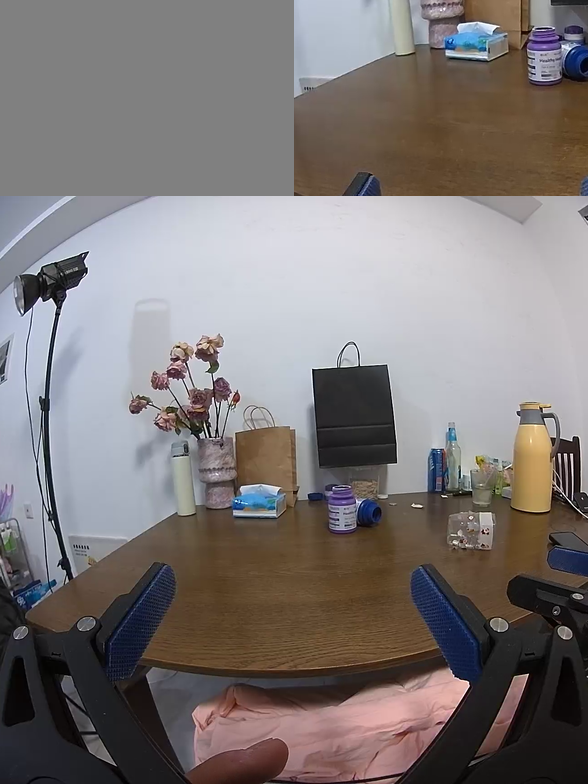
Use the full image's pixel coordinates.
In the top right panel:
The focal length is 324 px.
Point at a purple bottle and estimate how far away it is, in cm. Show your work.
Position in the image: (544, 56)
Edges: (526, 56), (562, 56)
Apparent size = 562 - 526 = 36 px
Real size ≈ 6.4 cm
Distance from the camera = focal length × real size / apparent size = 324 × 6.4 / 36 = 57.6 cm
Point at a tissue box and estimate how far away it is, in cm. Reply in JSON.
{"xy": [477, 41], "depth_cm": 76.3}
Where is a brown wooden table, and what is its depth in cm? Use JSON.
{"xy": [486, 140], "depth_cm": 39.7}
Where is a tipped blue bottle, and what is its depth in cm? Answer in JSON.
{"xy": [578, 60], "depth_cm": 55.1}
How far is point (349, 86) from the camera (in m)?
0.68
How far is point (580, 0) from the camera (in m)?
0.76
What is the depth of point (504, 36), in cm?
81.1
